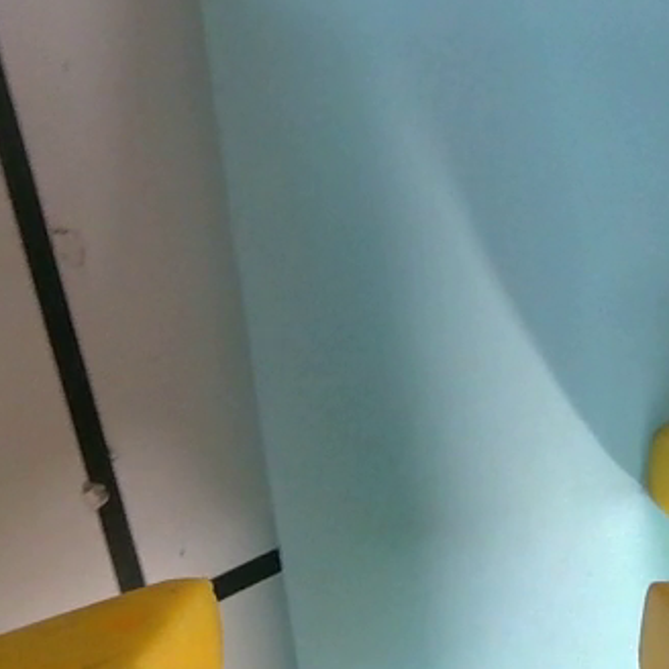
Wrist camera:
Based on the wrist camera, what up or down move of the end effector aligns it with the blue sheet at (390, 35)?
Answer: up 57 mm
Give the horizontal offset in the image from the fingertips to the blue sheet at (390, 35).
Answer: left 6 mm
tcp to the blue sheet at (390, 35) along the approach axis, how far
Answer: around 62 mm
